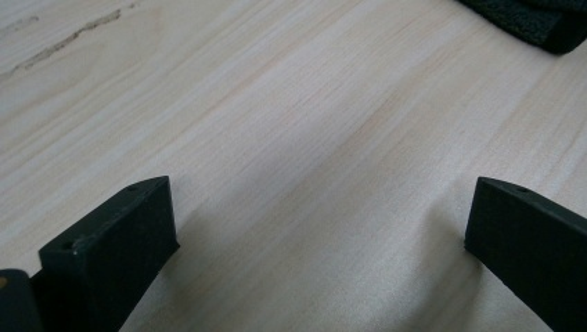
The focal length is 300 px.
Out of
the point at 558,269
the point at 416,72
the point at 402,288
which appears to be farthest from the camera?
the point at 416,72

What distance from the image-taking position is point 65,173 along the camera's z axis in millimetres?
109

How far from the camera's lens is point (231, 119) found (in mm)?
118

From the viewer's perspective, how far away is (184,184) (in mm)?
107

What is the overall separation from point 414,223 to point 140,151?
102mm

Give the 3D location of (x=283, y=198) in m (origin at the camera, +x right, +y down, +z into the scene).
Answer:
(-0.004, 0.011, 0.105)

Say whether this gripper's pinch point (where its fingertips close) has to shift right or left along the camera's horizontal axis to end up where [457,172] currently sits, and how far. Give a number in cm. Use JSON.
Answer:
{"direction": "right", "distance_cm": 5.0}

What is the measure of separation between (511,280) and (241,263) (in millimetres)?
73

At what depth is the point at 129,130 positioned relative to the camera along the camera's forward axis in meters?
0.12

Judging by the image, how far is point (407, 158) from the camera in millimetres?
110

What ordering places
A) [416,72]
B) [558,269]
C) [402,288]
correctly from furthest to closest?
1. [416,72]
2. [402,288]
3. [558,269]

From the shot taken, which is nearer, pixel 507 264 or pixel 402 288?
pixel 507 264

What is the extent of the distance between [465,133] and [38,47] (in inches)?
7.34

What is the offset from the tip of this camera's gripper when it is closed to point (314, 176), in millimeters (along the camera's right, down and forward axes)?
(-2, -4, -6)

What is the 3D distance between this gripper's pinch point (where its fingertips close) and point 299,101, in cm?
3.5

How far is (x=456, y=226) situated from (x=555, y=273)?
39 mm

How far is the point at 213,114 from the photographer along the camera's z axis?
0.390ft

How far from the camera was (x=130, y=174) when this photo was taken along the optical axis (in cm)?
10.9

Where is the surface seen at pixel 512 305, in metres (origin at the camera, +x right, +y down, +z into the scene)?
(0.066, 0.042, 0.090)

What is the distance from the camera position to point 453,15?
0.14m

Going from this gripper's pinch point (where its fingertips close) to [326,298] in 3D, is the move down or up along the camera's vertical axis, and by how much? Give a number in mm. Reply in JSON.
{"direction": "down", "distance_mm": 33}

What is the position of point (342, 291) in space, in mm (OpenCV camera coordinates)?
(15, 39, 93)

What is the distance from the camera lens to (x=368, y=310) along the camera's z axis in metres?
0.09

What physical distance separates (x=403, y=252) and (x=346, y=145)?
4.2cm

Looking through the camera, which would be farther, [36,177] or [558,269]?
[36,177]

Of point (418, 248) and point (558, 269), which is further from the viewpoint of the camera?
point (418, 248)

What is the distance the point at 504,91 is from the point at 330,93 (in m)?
0.07
